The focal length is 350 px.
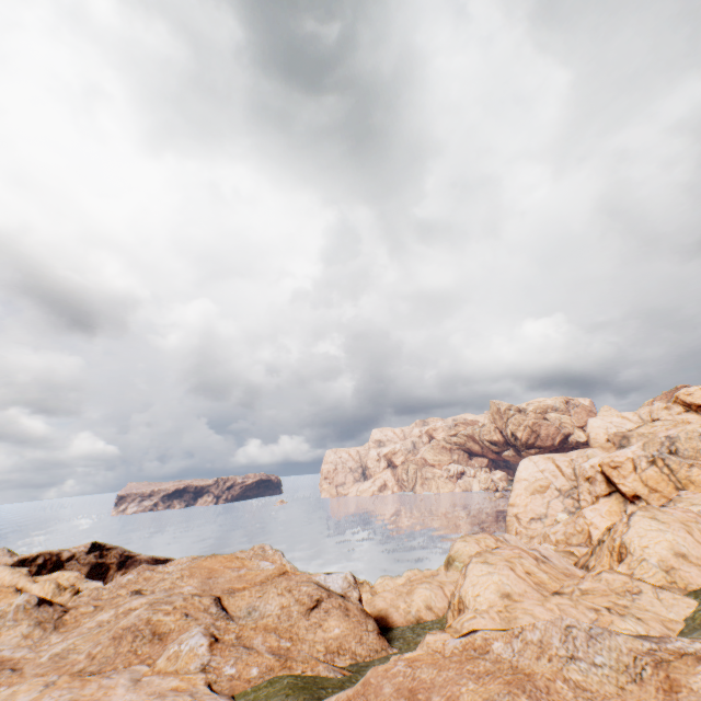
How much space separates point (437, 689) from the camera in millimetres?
15695

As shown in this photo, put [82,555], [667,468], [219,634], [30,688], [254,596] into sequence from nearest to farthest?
[30,688] < [219,634] < [254,596] < [667,468] < [82,555]

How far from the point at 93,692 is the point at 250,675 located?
8.71 meters

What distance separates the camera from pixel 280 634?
28.2 meters

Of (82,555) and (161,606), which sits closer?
(161,606)

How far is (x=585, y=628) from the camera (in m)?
16.5

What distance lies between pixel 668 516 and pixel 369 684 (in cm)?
3231

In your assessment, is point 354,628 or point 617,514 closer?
point 354,628

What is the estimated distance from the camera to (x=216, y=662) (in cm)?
2286

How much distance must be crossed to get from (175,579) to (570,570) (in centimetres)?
4165

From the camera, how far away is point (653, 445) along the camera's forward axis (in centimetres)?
6550

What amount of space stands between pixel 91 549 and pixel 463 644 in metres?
84.9

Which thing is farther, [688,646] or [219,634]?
[219,634]

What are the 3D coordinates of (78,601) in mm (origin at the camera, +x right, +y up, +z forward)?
(-33732, -31153, 43438)

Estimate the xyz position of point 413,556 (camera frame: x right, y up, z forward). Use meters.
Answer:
(14.35, -47.05, 79.88)

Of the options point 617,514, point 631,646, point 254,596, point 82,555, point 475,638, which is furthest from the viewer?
point 82,555

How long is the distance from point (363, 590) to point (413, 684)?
42.9 meters

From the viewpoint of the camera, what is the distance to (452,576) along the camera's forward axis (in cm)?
4375

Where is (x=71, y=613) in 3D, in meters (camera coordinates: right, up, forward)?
(-27.84, -26.30, 35.00)

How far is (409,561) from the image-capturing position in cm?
7694

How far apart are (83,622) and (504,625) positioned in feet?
125

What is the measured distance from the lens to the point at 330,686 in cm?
2008

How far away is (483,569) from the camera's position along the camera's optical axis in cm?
3089
